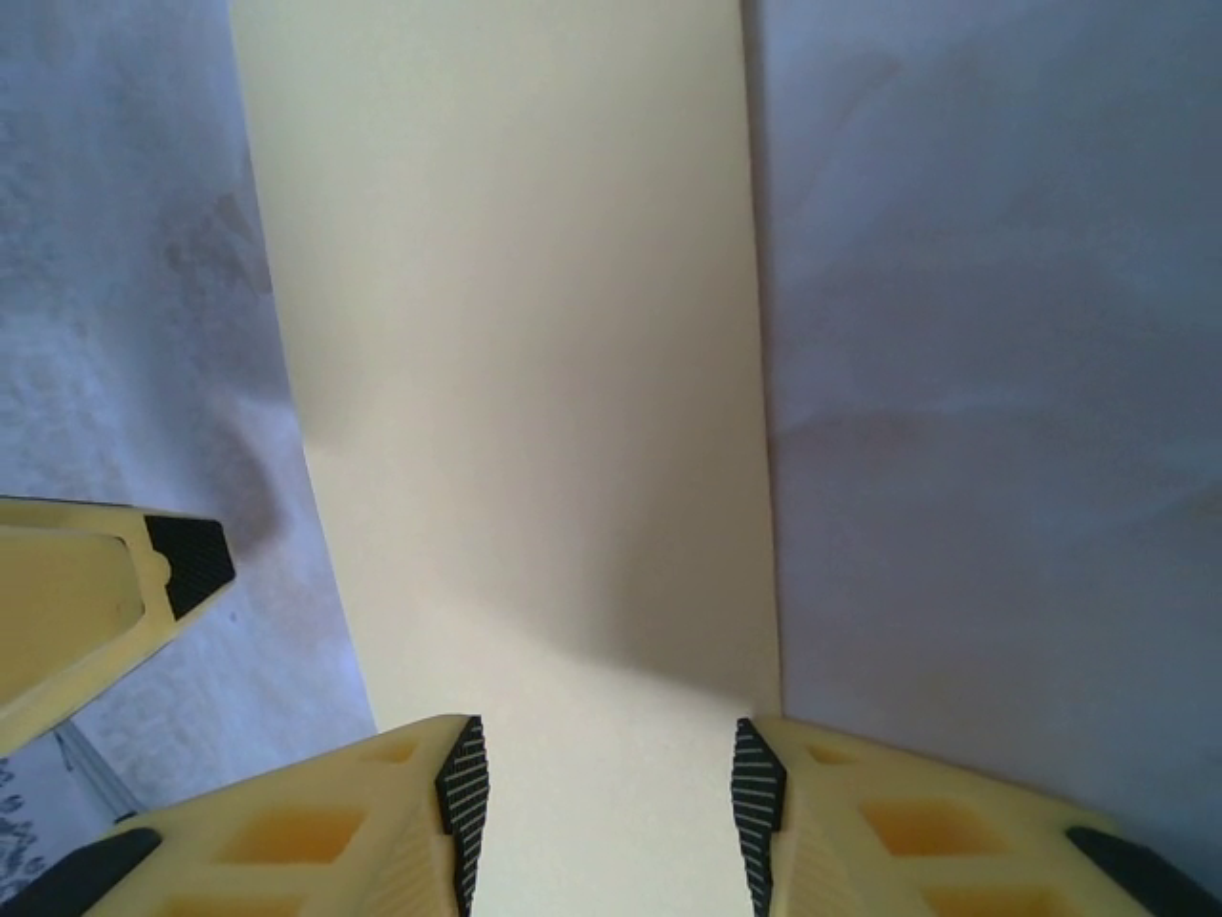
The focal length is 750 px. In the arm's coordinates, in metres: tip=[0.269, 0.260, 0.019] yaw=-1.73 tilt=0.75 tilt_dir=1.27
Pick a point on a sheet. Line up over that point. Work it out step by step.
Sheet: at (516, 344)
Where the gripper would land: (668, 710)
Offset right in the picture ~ -0.027 m
Offset up in the picture ~ 0.045 m
Picture right, in the arm's axes = (cos(yaw), sin(yaw)) = (cos(-1.73), sin(-1.73)) = (-0.159, -0.987)
Picture up, in the arm's axes = (-sin(yaw), cos(yaw)) = (0.987, -0.159)
Move = offset right * picture right + offset up * picture up = -0.027 * (-0.159, -0.987) + 0.045 * (0.987, -0.159) = (0.049, 0.019) m
Target = tip + move = (0.269, 0.260) + (0.049, 0.019) = (0.318, 0.279) m
Length of the move = sqrt(0.049**2 + 0.019**2) = 0.053 m
Already lined up (within 0.02 m)? 0.053 >= 0.02, so no
